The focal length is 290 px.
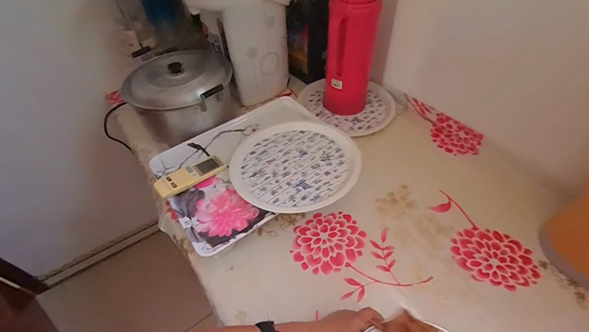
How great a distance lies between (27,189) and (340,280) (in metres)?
1.404

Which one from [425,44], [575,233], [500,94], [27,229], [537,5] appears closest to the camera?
[575,233]

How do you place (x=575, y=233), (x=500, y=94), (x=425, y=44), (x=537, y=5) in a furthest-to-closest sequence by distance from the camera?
1. (x=425, y=44)
2. (x=500, y=94)
3. (x=537, y=5)
4. (x=575, y=233)

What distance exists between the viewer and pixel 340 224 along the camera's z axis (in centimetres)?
63.6

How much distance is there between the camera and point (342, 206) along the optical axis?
664 millimetres

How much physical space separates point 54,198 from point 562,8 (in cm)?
183.1

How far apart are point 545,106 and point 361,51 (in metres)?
0.451

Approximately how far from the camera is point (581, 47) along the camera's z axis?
0.616 meters

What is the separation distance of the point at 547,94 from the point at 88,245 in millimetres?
1819

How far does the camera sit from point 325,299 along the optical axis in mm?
532

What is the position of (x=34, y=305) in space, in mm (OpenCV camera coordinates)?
(-1148, 617, 1281)

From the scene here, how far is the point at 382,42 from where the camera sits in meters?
0.852

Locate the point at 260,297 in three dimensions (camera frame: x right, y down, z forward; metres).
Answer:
(-0.063, 0.245, 0.541)

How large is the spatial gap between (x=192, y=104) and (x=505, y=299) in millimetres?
764

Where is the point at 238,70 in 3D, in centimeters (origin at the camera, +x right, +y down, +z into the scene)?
(-16.2, -27.8, 84.6)

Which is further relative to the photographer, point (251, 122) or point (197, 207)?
point (251, 122)

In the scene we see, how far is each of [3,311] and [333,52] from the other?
1.557m

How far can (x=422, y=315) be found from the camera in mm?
514

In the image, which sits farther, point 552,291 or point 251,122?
point 251,122

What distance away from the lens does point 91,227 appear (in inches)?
54.53

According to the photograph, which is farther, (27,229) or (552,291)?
(27,229)

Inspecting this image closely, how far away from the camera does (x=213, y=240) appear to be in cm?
57.1

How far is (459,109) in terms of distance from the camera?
0.788m
